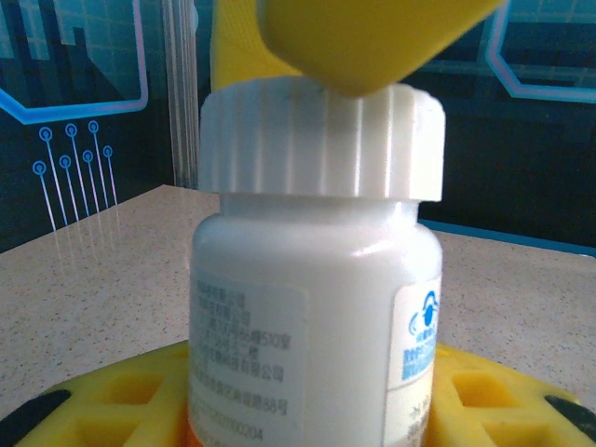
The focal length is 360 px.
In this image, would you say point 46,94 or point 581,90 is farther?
point 581,90

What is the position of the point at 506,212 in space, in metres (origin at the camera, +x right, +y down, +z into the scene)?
(0.333, -0.016, 0.575)

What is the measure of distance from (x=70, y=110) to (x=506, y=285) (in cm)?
59.2

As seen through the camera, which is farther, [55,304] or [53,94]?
[53,94]

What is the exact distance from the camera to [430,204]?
608 millimetres

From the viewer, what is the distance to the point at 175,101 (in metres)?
0.651

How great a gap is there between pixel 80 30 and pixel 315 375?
581mm

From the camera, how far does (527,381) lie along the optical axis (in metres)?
0.069

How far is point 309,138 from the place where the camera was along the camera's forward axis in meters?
0.046

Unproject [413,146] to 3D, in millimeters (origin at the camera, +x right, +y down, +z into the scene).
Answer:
(16, -10, 49)

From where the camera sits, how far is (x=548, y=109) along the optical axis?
1.669 feet

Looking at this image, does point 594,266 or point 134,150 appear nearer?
point 594,266

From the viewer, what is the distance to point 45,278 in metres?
0.377

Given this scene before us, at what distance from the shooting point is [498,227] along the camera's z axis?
1.927 ft

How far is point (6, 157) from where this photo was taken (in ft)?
1.347

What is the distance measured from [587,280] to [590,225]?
15.2 cm

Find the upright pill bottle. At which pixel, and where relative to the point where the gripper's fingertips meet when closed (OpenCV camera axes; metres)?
(313,306), offset (0.001, -0.024, -0.047)

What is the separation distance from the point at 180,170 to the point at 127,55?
22.0 cm
